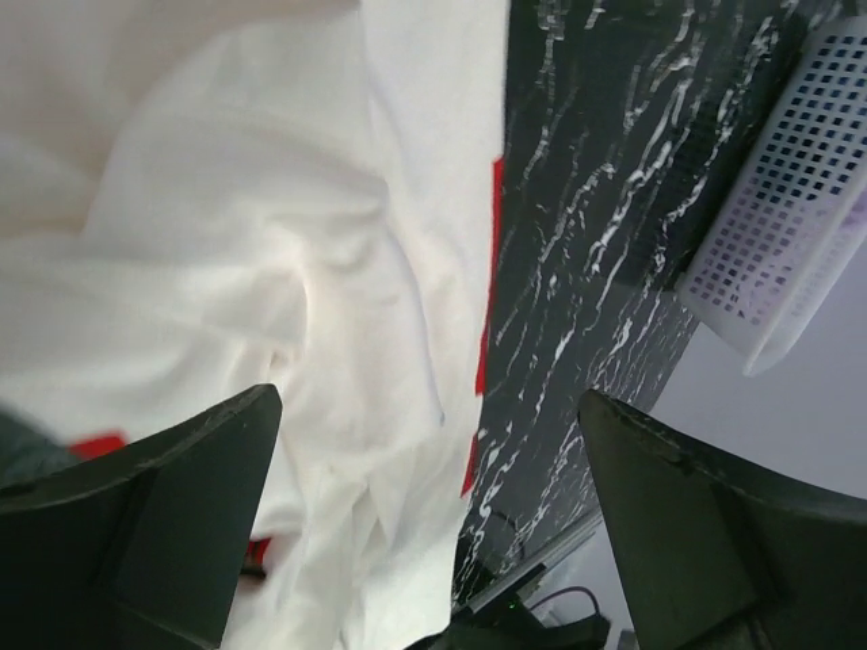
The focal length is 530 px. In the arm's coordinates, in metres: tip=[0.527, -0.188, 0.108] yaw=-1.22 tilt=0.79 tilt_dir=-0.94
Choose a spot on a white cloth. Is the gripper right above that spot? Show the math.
White cloth: pixel (245, 186)
Spot straight below the gripper: (284, 288)
Offset right in the image ~ -0.010 m
Offset up in the image ~ 0.046 m
Image right, in the arm's axes = (cos(yaw), sin(yaw)) = (cos(-1.22), sin(-1.22)) = (0.344, -0.939)
Image up, in the arm's axes = (-sin(yaw), cos(yaw)) = (0.939, 0.344)
Move = offset right * image right + offset up * image up = -0.010 * (0.344, -0.939) + 0.046 * (0.939, 0.344) = (0.040, 0.025) m
Goal = tip + move = (0.527, -0.188) + (0.040, 0.025) = (0.567, -0.163) m
Length of the move = sqrt(0.040**2 + 0.025**2) = 0.047 m
Lined up (within 0.02 m)? 0.047 >= 0.02, so no
